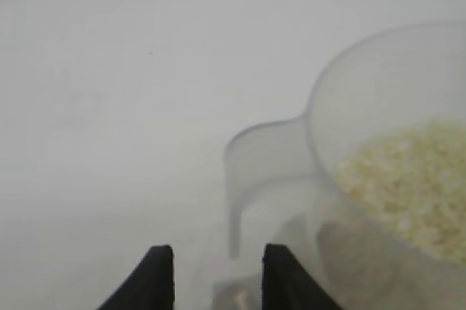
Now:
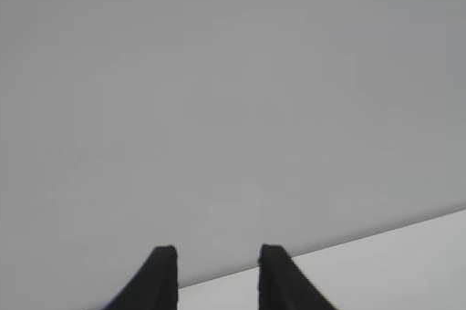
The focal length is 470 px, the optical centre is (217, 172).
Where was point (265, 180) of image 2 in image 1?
out of view
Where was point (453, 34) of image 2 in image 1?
out of view
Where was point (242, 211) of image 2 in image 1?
out of view
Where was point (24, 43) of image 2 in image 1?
out of view
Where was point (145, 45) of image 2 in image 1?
out of view
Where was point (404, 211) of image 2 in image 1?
out of view
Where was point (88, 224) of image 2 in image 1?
out of view
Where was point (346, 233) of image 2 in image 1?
out of view
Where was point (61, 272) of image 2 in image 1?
out of view
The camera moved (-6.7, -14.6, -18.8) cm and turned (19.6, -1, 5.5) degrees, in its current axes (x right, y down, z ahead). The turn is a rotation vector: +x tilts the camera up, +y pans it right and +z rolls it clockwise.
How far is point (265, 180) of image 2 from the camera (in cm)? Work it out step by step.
In image 1: out of view, so can't triangulate
Estimated depth: about 51.2 cm
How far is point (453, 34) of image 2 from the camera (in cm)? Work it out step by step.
In image 1: out of view, so can't triangulate
Estimated depth: about 45.8 cm
